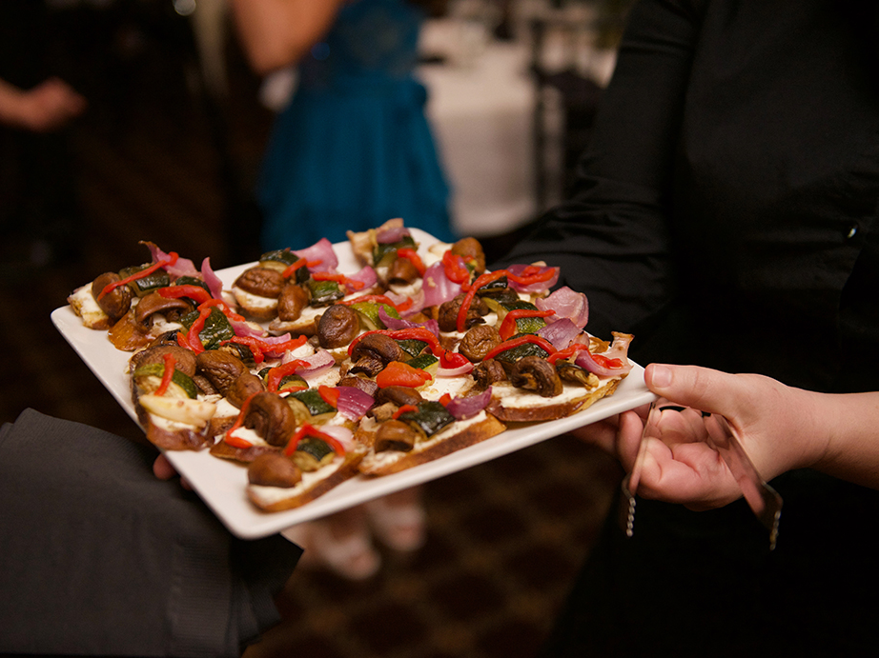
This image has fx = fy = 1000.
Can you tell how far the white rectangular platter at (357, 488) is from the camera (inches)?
Somewhere near 22.2 inches.
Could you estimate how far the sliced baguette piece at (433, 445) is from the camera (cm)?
Approximately 60.2 centimetres.
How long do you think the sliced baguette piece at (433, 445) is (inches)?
3.6 inches.
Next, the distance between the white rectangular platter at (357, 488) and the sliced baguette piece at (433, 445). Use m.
About 0.061 metres, straight-line.
